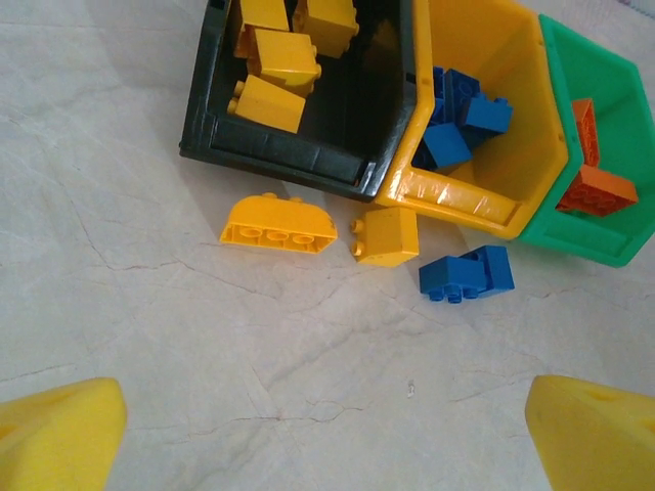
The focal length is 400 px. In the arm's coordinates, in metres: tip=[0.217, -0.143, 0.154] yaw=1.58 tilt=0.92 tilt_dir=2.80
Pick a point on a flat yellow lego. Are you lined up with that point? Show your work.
Flat yellow lego: at (278, 223)
Spot straight below the gripper: (214, 406)
Error right in the picture ≈ 0.020 m
Error up in the picture ≈ 0.094 m
Picture right, in the arm's axes = (cos(yaw), sin(yaw)) = (cos(1.58), sin(1.58)) = (-0.009, 1.000)
Picture up, in the arm's axes = (-sin(yaw), cos(yaw)) = (-1.000, -0.009)
Move = error right × picture right + error up × picture up = 0.020 × (-0.009, 1.000) + 0.094 × (-1.000, -0.009) = (-0.094, 0.019) m
New position = tip + move = (0.217, -0.143) + (-0.094, 0.019) = (0.123, -0.124) m
Distance to move = √((-0.094)² + 0.019²) = 0.096 m
Lined up (within 0.02 m)? 0.096 ≥ 0.02, so no
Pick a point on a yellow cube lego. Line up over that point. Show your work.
Yellow cube lego: at (386, 236)
Spot straight below the gripper: (214, 406)
Error right in the picture ≈ 0.093 m
Error up in the picture ≈ 0.100 m
Picture right, in the arm's axes = (cos(yaw), sin(yaw)) = (cos(1.58), sin(1.58)) = (-0.009, 1.000)
Picture up, in the arm's axes = (-sin(yaw), cos(yaw)) = (-1.000, -0.009)
Move = error right × picture right + error up × picture up = 0.093 × (-0.009, 1.000) + 0.100 × (-1.000, -0.009) = (-0.101, 0.092) m
New position = tip + move = (0.217, -0.143) + (-0.101, 0.092) = (0.116, -0.051) m
Distance to move = √((-0.101)² + 0.092²) = 0.137 m
Lined up already (within 0.02 m)? 0.137 ≥ 0.02, so no
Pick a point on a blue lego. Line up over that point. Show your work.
Blue lego: at (468, 272)
Spot straight below the gripper: (214, 406)
Error right in the picture ≈ 0.151 m
Error up in the picture ≈ 0.082 m
Picture right, in the arm's axes = (cos(yaw), sin(yaw)) = (cos(1.58), sin(1.58)) = (-0.009, 1.000)
Picture up, in the arm's axes = (-sin(yaw), cos(yaw)) = (-1.000, -0.009)
Move = error right × picture right + error up × picture up = 0.151 × (-0.009, 1.000) + 0.082 × (-1.000, -0.009) = (-0.083, 0.150) m
New position = tip + move = (0.217, -0.143) + (-0.083, 0.150) = (0.134, 0.007) m
Distance to move = √((-0.083)² + 0.150²) = 0.171 m
Lined up already (within 0.02 m)? 0.171 ≥ 0.02, so no
